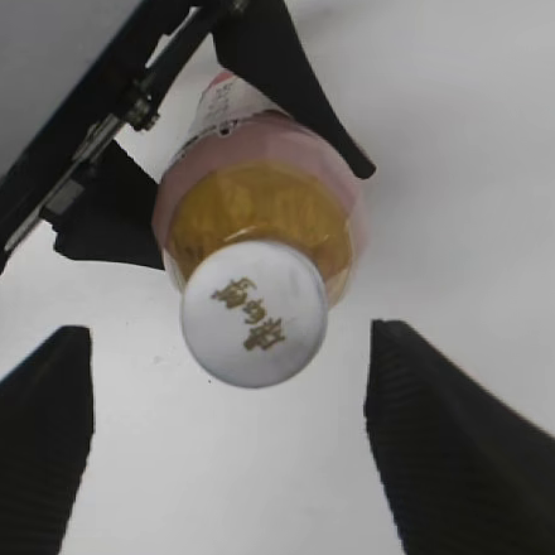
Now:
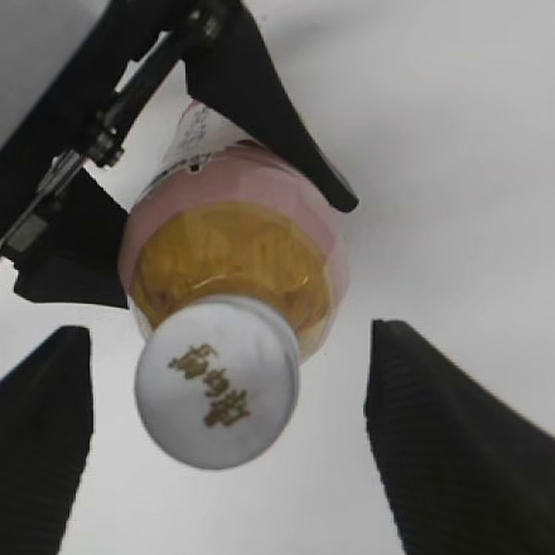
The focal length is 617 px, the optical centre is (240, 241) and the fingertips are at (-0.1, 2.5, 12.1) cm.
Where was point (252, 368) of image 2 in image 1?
[287, 299]
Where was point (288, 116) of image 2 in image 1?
[310, 82]
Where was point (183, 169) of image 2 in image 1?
[214, 133]
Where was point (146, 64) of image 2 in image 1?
[178, 37]
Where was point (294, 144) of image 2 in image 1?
[316, 110]
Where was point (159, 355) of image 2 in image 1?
[203, 288]
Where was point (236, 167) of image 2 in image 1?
[263, 130]
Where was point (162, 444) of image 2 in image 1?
[204, 365]
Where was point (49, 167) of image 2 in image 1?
[85, 136]
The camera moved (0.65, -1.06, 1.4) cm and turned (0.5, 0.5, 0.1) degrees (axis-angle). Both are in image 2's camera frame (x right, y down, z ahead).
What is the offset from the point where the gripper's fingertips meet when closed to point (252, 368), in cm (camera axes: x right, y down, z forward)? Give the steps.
In image 1: (287, 299)
Lens distortion: small
With the camera's turn undone = (287, 299) rotated by (-0.5, -0.5, -0.1) degrees = (282, 304)
Parallax in y = 304 - 368 = -64 px
Pixels from centre = 304 - 241 = 63 px
Depth = (focal length * move down - pixels from centre * move ahead) / parallax = (617 * (-1.06) - 63 * 1.4) / (-64) = (-654.02 - 88.2) / (-64) = -742.22 / (-64) = 11.6 cm
Right of the camera = (x - centre x) * depth / focal length = (252 - 240) * 11.6 / 617 = 0.2 cm
Down from the camera = (y - centre y) * depth / focal length = (368 - 241) * 11.6 / 617 = 2.4 cm
Offset = (right, down, depth) - fingertips = (0.2, 2.4, 11.6) - (-0.1, 2.5, 12.1) = (0.3, -0.1, -0.5) cm
Between the fingers? yes
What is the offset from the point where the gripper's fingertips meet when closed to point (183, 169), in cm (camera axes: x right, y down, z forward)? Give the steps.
In image 1: (214, 133)
Lens distortion: small
With the camera's turn undone = (214, 133) rotated by (-0.5, -0.5, -0.1) degrees = (208, 139)
Parallax in y = 139 - 169 = -30 px
Pixels from centre = 139 - 241 = -102 px
Depth = (focal length * move down - pixels from centre * move ahead) / parallax = (617 * (-1.06) - (-102) * 1.4) / (-30) = (-654.02 - (-142.8)) / (-30) = -511.22 / (-30) = 17.0 cm
Right of the camera = (x - centre x) * depth / focal length = (183 - 240) * 17.0 / 617 = -1.6 cm
Down from the camera = (y - centre y) * depth / focal length = (169 - 241) * 17.0 / 617 = -2.0 cm
Offset = (right, down, depth) - fingertips = (-1.6, -2.0, 17.0) - (-0.1, 2.5, 12.1) = (-1.5, -4.5, 4.9) cm
Between the fingers? no
